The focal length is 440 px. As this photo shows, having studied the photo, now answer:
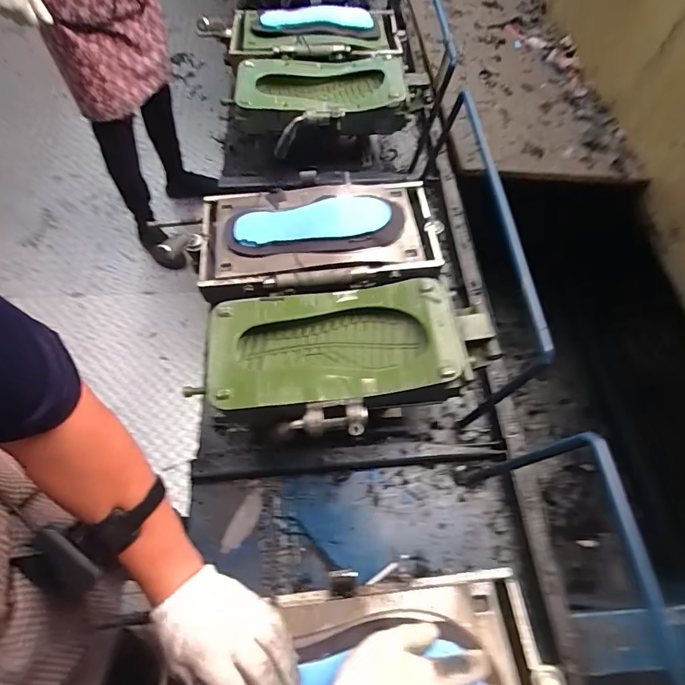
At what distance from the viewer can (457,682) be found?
393mm

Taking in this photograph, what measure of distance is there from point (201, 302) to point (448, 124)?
117.0cm

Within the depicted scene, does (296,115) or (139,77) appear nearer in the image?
(296,115)

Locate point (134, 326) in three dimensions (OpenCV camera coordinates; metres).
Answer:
(-0.796, -0.061, 1.682)

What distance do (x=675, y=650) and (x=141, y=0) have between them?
2.01m

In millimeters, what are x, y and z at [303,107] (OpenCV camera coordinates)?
(-77, -468, 876)

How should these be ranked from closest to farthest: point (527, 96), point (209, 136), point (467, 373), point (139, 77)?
point (467, 373) → point (527, 96) → point (139, 77) → point (209, 136)

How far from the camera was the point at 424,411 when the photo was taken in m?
0.74

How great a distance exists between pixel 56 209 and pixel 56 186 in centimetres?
17.7

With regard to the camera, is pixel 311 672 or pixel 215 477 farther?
pixel 215 477

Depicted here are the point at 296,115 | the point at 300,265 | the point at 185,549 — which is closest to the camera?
the point at 185,549

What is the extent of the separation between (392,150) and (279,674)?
1049 mm

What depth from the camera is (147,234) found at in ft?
6.11

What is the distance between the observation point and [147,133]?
1946mm

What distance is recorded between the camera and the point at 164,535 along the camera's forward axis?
425 mm

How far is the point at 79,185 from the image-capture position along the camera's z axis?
2131 mm

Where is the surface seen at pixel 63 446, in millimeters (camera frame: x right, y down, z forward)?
(-235, 87, 369)

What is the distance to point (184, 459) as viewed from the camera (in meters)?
1.39

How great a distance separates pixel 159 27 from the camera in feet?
4.79

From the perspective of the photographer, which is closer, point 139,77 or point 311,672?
point 311,672

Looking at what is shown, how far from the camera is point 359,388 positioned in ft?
1.90

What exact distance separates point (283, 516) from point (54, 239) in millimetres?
1907

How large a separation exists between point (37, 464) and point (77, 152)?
261.2 cm
